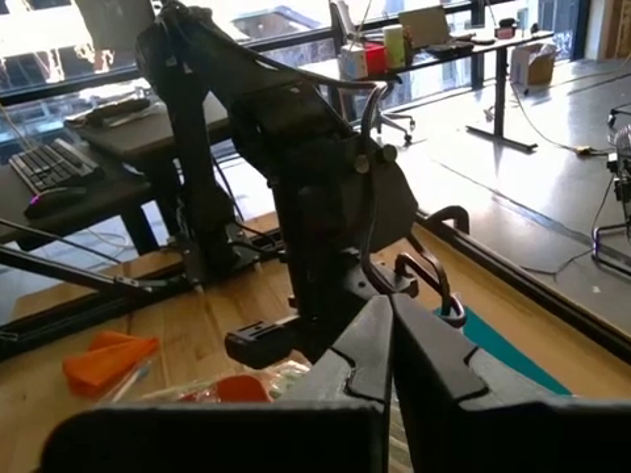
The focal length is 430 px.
Roughly how much farther back than point <203, 385> is point <229, 289>?
1. 1.9 in 2. 7.3 in 3. 3.7 in
=> 2
how much further is point <141, 301> than point <443, 327> from the cam
1. 26.0 in 2. 12.1 in 3. 5.7 in
=> 1
Say the depth of point <518, 234>.
1. 52.6 in 2. 85.4 in 3. 224.6 in 4. 138.5 in
=> 2
how far is it point <141, 301> to point <203, 385>
1. 3.9 in 2. 6.2 in 3. 9.8 in
=> 3
From the camera, how far is point <500, 143>?
1. 68.9 in 2. 126.3 in
=> 2
what depth is point <65, 90> at
1. 129.1 in 2. 246.8 in 3. 471.8 in 4. 901.9 in
=> 1
Distance, point <65, 90> to point <443, 327>?
1. 151.7 in 2. 643.8 in 3. 312.6 in 4. 1326.2 in
=> 1
